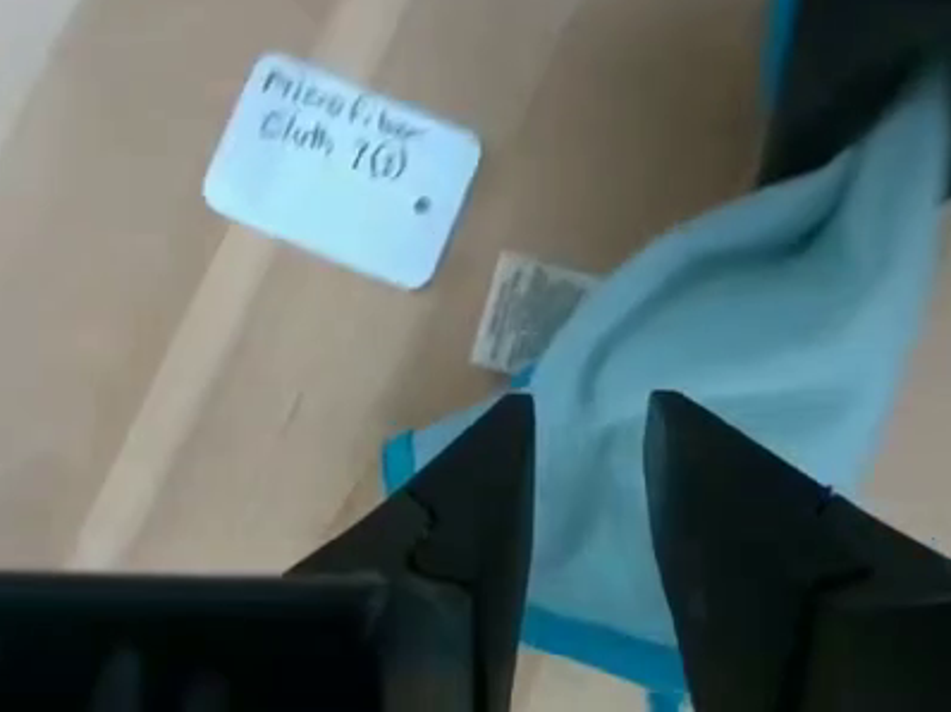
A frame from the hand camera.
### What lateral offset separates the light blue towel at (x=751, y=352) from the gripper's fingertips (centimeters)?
Right: 3.5 centimeters

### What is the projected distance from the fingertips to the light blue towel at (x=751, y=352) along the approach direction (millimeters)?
40 millimeters

